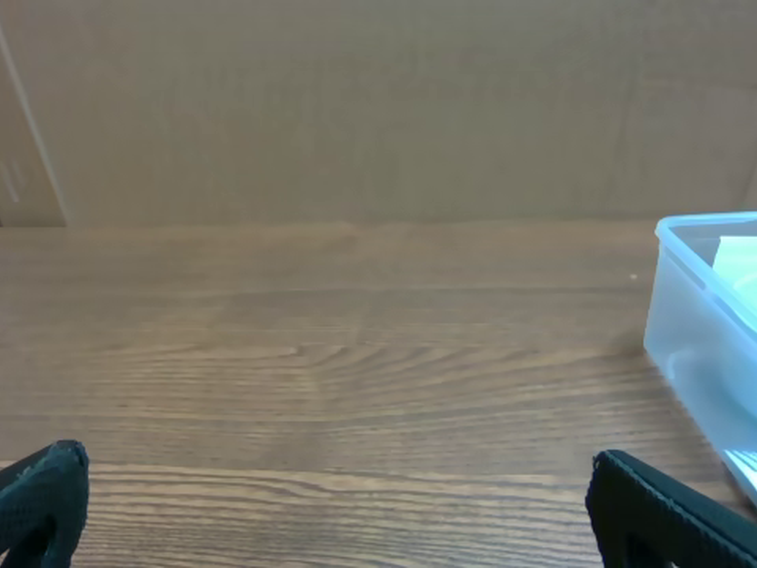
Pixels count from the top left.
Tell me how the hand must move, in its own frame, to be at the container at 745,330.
Right 199 mm, down 58 mm, forward 144 mm.
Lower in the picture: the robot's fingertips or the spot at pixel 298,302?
The robot's fingertips.
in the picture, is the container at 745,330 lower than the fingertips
No.
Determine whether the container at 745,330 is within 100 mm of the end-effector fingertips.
No.
